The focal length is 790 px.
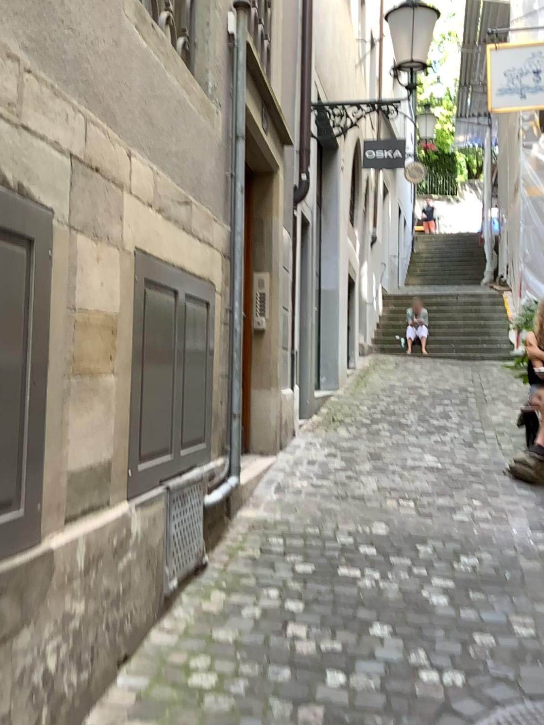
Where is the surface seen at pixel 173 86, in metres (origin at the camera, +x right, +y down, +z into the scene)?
(-0.40, -1.13, 3.18)

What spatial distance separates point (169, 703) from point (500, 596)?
157 centimetres

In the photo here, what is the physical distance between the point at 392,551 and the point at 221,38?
279 centimetres

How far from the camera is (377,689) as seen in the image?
102 inches

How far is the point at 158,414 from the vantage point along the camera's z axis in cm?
307

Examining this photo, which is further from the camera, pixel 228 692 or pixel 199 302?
pixel 199 302

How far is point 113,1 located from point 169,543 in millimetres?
1980

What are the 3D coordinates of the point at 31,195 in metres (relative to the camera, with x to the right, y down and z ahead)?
(-0.60, -0.42, 1.98)

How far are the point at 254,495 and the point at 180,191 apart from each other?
2.07 meters

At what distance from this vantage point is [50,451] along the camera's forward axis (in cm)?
212

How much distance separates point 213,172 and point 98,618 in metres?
2.23

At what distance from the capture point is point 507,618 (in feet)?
10.3

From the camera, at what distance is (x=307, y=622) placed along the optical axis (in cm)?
303

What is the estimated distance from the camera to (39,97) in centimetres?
201

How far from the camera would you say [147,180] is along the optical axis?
288 centimetres

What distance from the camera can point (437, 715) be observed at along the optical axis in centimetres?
245

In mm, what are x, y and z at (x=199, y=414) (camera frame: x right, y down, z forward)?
(-335, 236, 3665)

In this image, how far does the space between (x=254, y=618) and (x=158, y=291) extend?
4.26 ft

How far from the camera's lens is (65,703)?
2.20 m
